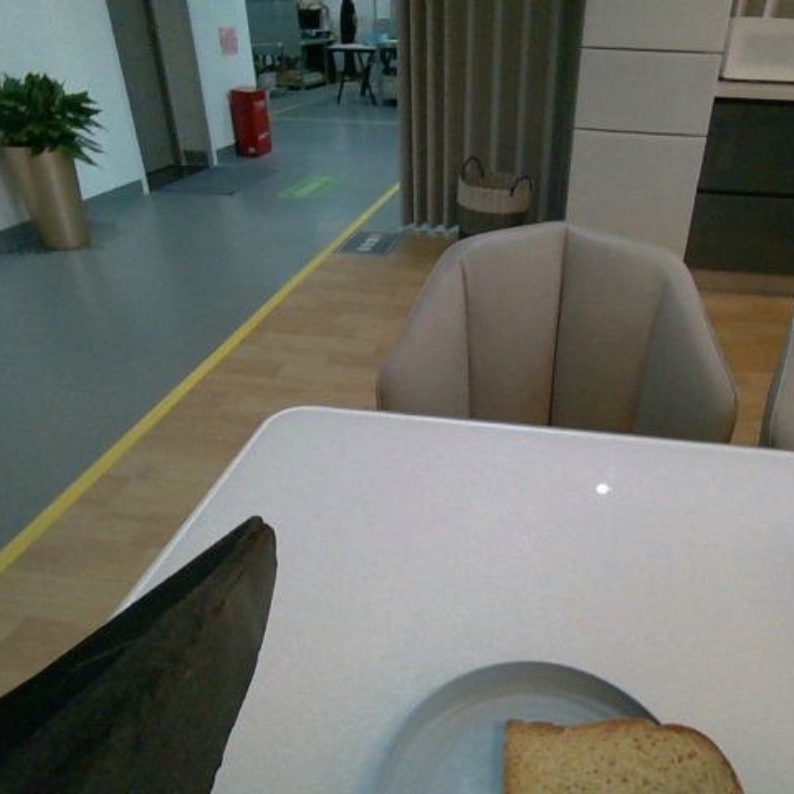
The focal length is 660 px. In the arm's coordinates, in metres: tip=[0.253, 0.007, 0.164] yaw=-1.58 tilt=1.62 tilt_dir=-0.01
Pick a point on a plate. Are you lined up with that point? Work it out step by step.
Plate: at (452, 728)
Spot straight below the gripper: below the picture
Gap right in the picture ≈ -0.019 m
Gap up in the picture ≈ 0.217 m
Picture right, in the arm's axes = (cos(yaw), sin(yaw)) = (cos(-1.58), sin(-1.58)) = (-0.009, -1.000)
Picture up, in the arm's axes = (-sin(yaw), cos(yaw)) = (1.000, -0.009)
Move = gap right · picture right + gap up · picture up = -0.019 · (-0.009, -1.000) + 0.217 · (1.000, -0.009) = (0.217, 0.017) m
New position = tip + move = (0.253, 0.007) + (0.217, 0.017) = (0.470, 0.024) m
Length of the move = √(0.217² + 0.017²) = 0.218 m
Lined up (within 0.02 m)? 0.218 ≥ 0.02, so no
